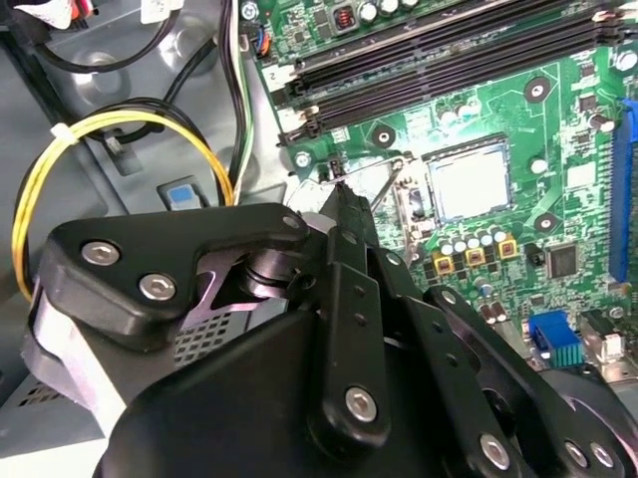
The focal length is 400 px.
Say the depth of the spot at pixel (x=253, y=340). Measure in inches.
2.9 in
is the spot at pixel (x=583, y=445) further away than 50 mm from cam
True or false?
true
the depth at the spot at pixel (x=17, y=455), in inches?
4.2 in
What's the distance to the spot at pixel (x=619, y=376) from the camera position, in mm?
231 mm
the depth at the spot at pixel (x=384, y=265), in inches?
4.8 in
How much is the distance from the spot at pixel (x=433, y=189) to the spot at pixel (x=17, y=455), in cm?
19.8 cm
